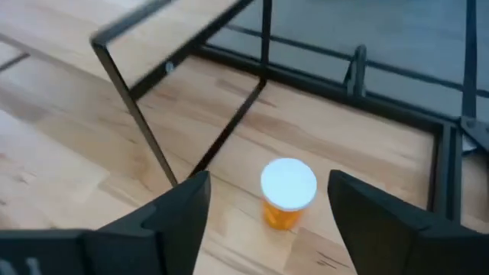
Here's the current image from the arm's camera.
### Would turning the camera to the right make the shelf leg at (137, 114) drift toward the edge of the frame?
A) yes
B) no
A)

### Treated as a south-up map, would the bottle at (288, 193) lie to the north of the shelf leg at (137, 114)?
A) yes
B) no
A)

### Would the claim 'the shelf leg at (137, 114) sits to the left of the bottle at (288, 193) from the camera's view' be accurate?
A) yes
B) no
A)

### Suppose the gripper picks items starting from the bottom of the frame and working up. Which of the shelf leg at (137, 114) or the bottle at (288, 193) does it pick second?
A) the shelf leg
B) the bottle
A)

